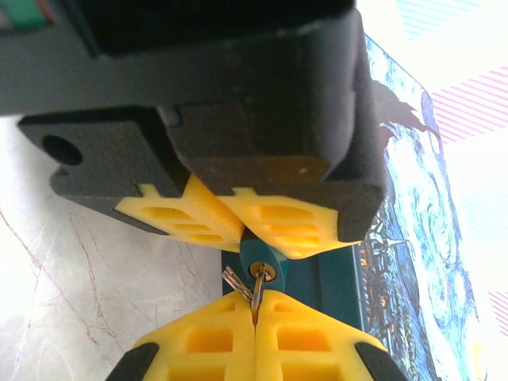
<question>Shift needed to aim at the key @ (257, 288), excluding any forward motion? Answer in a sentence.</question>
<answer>Adjust 0 mm to the right and 11 mm up.</answer>
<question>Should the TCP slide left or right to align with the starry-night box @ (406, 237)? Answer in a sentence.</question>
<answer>Pretty sure it's right.</answer>
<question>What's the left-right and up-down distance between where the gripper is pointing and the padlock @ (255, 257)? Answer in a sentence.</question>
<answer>I'd say 0 mm to the right and 18 mm up.</answer>
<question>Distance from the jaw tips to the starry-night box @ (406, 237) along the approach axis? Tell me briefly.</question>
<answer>The starry-night box @ (406, 237): 41 mm.</answer>
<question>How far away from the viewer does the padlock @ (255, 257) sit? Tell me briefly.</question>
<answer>Estimated at 87 mm.</answer>
